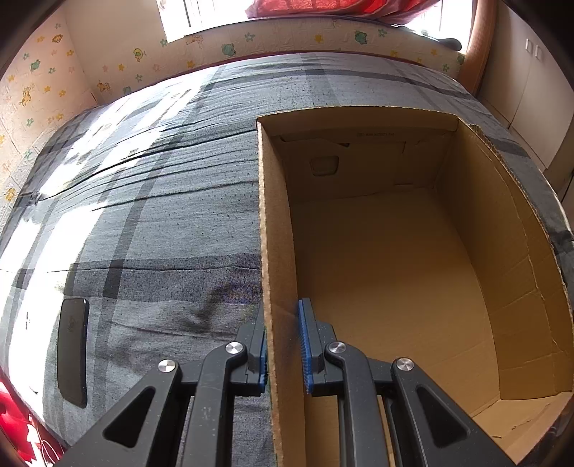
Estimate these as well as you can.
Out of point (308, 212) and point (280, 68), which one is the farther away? Point (280, 68) sits farther back.
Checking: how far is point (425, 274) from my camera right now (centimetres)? Estimated at 18.7 cm.
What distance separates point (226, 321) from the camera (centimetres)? Approximately 19.0 cm.
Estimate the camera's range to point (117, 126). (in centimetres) Around 48.2 cm.
